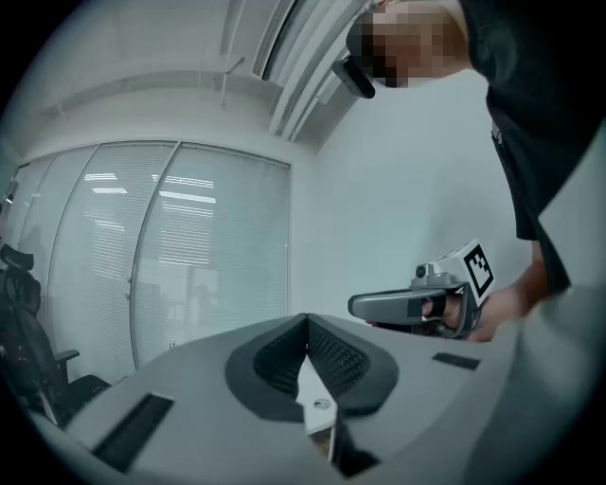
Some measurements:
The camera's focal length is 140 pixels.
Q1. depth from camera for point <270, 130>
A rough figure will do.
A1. Approximately 122 centimeters

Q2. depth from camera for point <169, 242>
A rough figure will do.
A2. Approximately 72 centimeters

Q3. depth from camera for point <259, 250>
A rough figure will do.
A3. Approximately 97 centimeters

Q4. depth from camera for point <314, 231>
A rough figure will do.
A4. Approximately 115 centimeters

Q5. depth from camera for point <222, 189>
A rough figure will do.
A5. Approximately 95 centimeters

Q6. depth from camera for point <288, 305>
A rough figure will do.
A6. Approximately 94 centimeters

